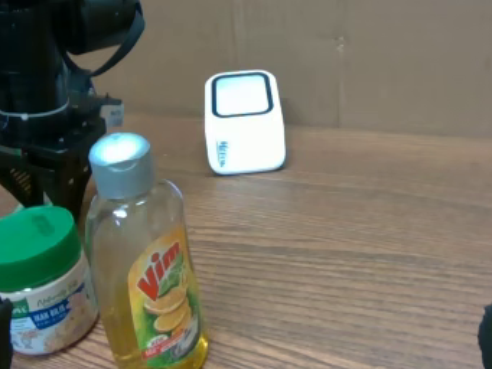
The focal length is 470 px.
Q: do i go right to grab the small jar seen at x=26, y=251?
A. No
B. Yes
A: A.
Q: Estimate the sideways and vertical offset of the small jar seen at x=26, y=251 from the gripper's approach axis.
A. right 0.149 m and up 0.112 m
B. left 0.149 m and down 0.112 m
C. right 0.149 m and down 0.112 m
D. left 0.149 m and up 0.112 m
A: B.
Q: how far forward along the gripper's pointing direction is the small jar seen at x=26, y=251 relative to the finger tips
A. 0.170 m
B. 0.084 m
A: A.
